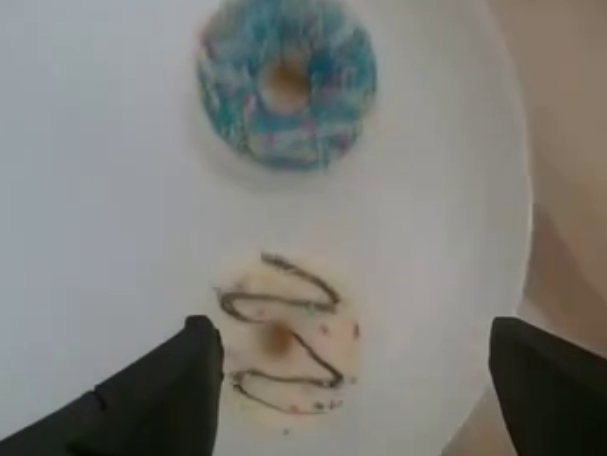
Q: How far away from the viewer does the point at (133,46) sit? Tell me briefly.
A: Around 14.0 cm.
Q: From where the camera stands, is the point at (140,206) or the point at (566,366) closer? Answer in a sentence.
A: The closer one is the point at (566,366).
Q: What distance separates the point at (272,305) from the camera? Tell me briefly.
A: Estimated at 15.0 cm.
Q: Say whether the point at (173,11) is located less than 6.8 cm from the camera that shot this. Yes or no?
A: no
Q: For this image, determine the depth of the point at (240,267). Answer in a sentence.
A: I'd say 14.7 cm.
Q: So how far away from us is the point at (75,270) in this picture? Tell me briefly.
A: Somewhere near 14.5 cm.
